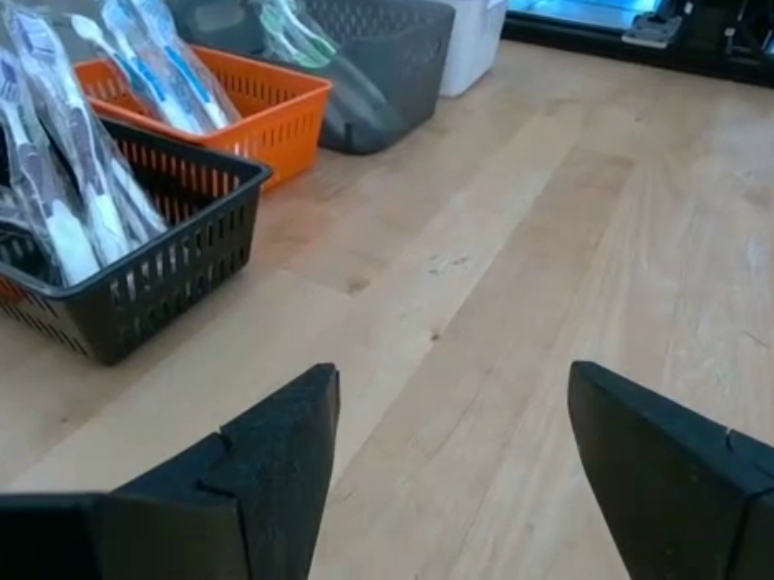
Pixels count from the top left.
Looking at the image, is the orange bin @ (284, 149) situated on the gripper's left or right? Left.
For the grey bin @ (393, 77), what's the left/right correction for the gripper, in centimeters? 1.6 centimeters to the left.
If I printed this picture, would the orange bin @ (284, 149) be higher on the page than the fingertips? Yes.
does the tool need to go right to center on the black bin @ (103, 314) No.
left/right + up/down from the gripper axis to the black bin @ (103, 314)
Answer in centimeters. 12.4 centimeters to the left, 2.4 centimeters down.
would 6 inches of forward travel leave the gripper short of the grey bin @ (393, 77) Yes.
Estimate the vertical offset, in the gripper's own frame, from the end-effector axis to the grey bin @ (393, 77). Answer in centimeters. 6.6 centimeters up.
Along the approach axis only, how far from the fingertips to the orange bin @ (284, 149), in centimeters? 25.1 centimeters.
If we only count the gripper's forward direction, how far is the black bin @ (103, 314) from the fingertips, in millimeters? 92 millimeters.
